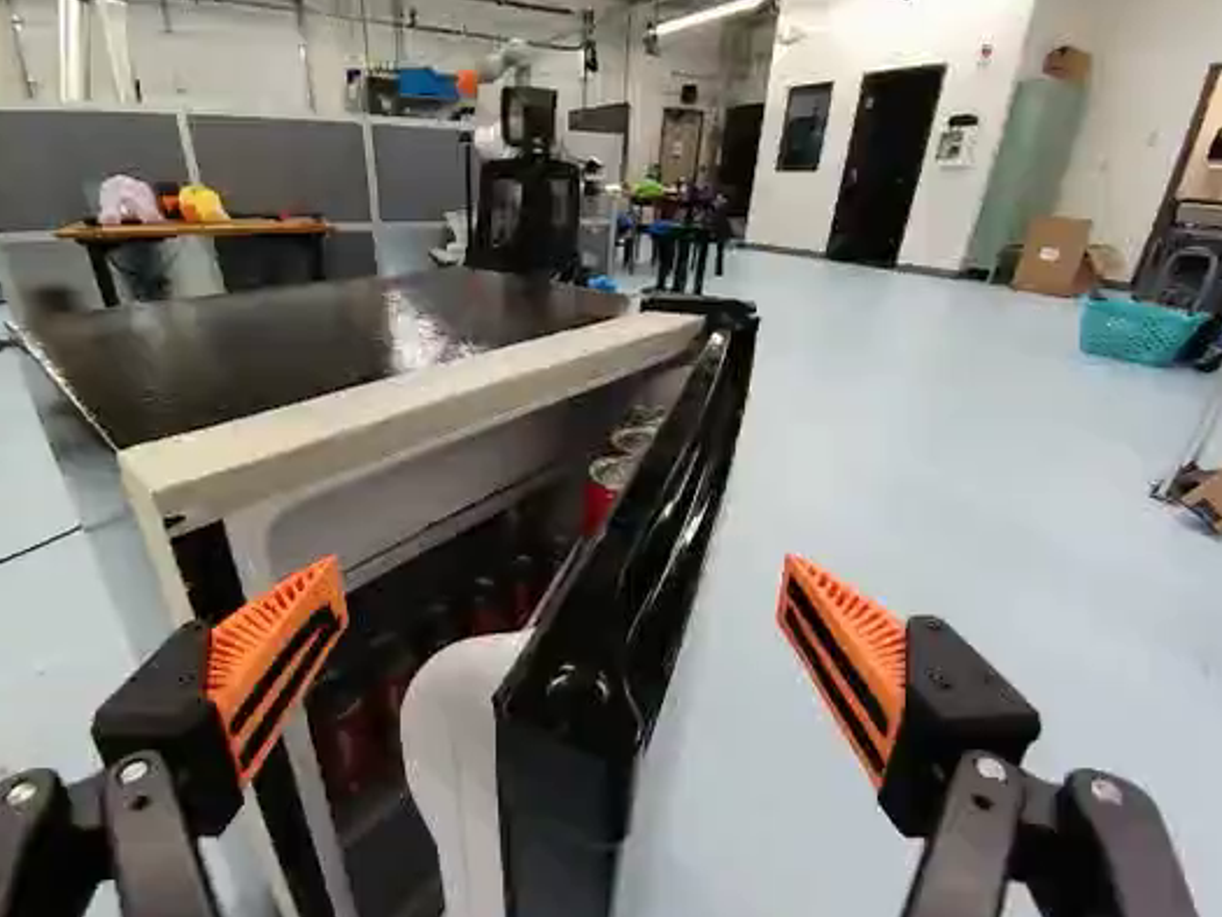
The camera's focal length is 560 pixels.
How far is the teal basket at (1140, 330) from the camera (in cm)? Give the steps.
Actual span: about 35.4 cm
Edges: (1135, 364), (1146, 302)
Span in pixels = sqrt((1146 - 1135)^2 + (364 - 302)^2) = 63 px
Depth = focal length * actual span / span in pixels = 560 * 35.4 / 63 = 314.7 cm
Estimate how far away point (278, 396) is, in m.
0.290
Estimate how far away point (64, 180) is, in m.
2.318
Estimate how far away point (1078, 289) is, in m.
4.906
